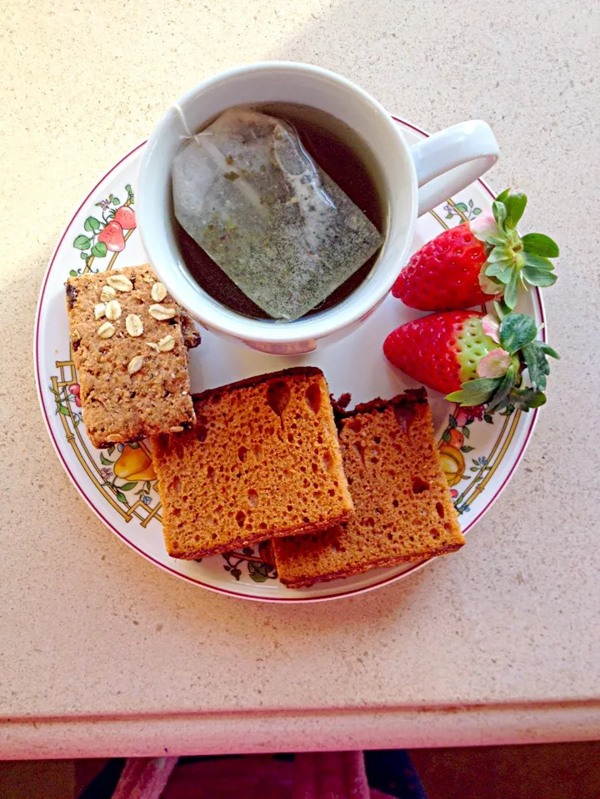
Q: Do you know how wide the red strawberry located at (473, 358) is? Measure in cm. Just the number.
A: 3.4
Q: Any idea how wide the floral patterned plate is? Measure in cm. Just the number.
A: 19.2
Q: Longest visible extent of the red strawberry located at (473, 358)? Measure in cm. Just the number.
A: 6.0
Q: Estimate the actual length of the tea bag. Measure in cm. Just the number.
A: 7.1
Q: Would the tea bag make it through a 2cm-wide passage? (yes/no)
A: no
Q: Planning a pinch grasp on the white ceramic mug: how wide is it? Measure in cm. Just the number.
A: 9.3
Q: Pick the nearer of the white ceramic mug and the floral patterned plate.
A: white ceramic mug
